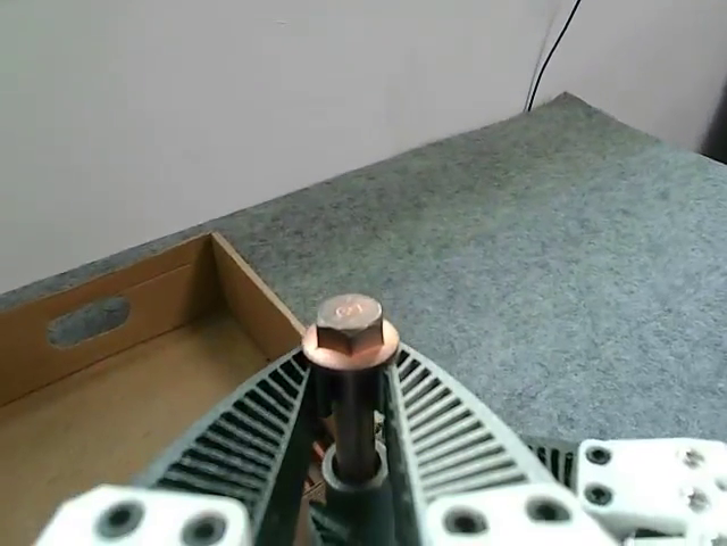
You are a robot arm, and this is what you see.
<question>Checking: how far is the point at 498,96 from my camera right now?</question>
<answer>Around 61.7 centimetres.</answer>
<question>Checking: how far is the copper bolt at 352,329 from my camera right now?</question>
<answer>Around 11.3 centimetres.</answer>
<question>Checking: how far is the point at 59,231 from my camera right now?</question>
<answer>Around 40.5 centimetres.</answer>
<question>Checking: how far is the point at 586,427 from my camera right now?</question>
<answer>Around 30.7 centimetres.</answer>
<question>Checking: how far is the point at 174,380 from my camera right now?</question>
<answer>Around 33.5 centimetres.</answer>
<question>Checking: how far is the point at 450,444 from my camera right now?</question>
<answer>Around 9.1 centimetres.</answer>
